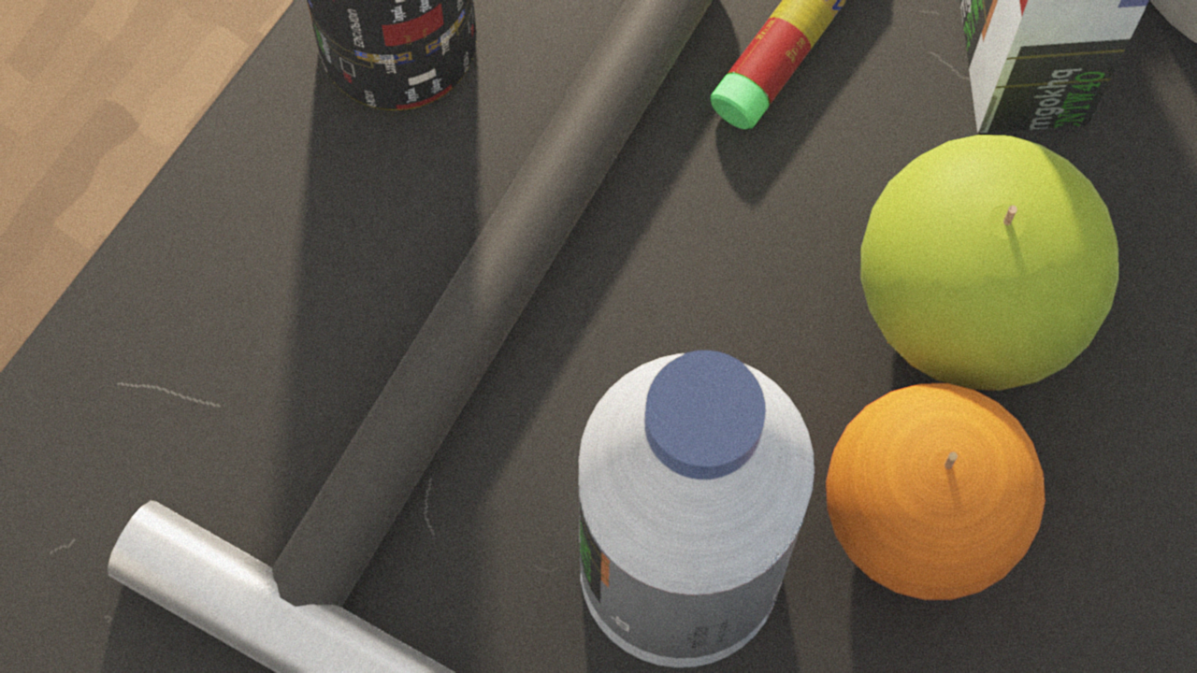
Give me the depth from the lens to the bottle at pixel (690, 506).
Close to 64.4 cm.
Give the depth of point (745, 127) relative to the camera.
About 83.2 cm.
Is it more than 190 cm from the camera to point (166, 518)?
no
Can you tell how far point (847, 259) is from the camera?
Around 82.4 cm.
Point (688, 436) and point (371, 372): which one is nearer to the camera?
Point (688, 436) is closer to the camera.
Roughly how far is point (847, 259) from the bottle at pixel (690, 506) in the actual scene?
Around 20.1 cm.
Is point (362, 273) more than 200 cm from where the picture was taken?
no
